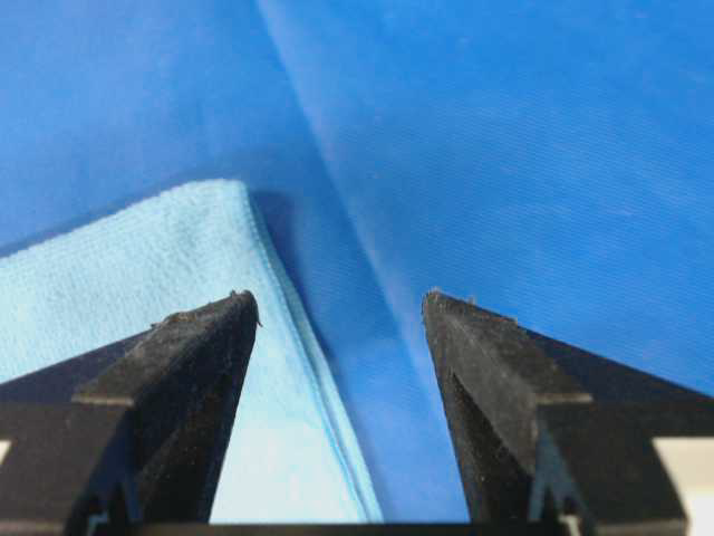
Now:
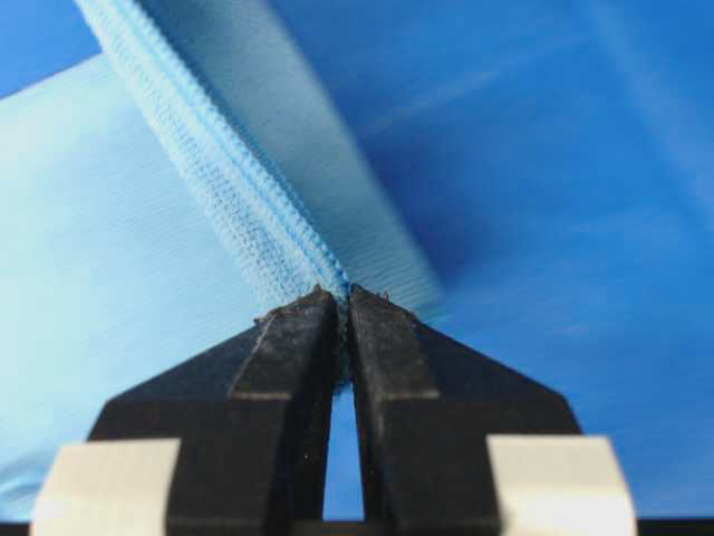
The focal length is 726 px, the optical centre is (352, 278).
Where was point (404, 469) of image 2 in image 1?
on the gripper
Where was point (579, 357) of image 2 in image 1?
out of view
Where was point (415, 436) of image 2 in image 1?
on the gripper
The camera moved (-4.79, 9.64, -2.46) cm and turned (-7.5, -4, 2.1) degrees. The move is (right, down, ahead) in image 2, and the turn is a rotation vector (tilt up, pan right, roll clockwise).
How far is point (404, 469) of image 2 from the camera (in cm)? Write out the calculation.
Same point in image 1: it moves with the camera, so can't triangulate
Depth by eye ≈ 7.3 cm
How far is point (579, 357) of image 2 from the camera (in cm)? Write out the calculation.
Same point in image 1: out of view, so can't triangulate
Depth by eye ≈ 24.3 cm
